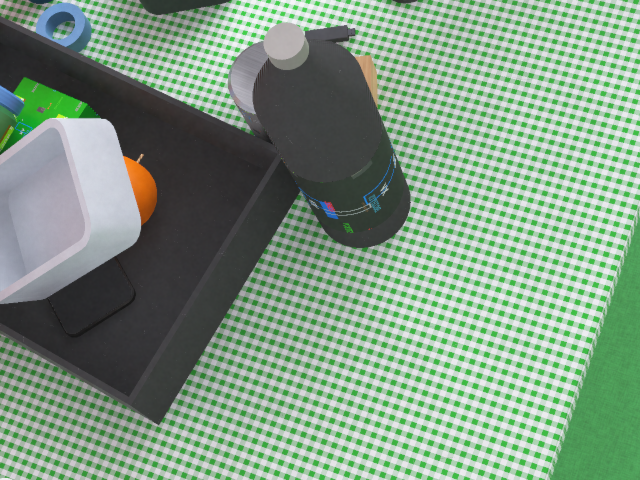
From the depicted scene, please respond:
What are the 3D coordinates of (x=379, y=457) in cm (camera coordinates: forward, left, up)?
(117.3, -5.1, -18.6)

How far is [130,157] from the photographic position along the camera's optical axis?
4.347ft

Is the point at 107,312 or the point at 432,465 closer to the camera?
the point at 432,465

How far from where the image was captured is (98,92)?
4.458ft

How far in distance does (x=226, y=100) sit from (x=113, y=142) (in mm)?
202

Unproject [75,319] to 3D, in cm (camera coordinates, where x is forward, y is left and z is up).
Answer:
(126.8, 22.6, -7.4)

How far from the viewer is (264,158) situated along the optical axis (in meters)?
1.252

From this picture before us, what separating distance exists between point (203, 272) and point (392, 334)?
7.42 inches

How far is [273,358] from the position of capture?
1.225 m

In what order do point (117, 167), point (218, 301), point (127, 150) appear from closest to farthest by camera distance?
point (117, 167) < point (218, 301) < point (127, 150)

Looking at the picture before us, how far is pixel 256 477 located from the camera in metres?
1.190

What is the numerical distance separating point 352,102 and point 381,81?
0.279 m

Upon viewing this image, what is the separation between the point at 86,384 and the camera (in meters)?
1.255

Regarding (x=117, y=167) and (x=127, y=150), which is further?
(x=127, y=150)

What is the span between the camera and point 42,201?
1230 mm

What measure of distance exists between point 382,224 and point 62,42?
15.62 inches

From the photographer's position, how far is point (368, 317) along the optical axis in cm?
122.0
